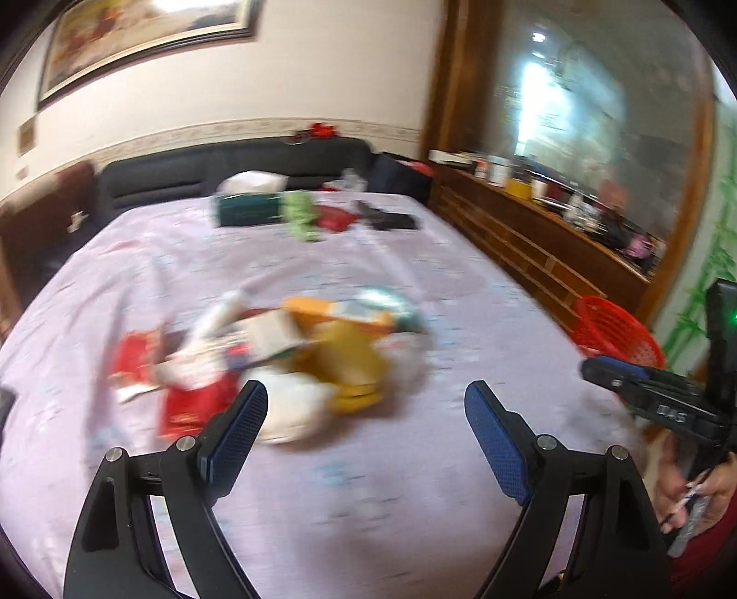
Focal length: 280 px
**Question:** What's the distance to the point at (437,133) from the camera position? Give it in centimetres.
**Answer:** 135.1 centimetres.

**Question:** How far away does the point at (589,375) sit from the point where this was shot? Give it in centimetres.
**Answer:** 17.4 centimetres.

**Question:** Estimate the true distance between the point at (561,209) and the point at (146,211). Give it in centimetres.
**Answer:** 121.8 centimetres.

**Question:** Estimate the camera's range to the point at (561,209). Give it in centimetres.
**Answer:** 70.1 centimetres.

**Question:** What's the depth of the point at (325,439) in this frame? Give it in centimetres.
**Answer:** 20.6 centimetres.

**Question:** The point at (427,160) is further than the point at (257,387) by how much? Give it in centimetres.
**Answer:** 136.9 centimetres.

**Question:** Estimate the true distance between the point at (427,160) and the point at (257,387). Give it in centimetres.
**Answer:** 167.8 centimetres.

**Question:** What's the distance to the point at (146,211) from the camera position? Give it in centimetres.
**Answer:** 56.2 centimetres.

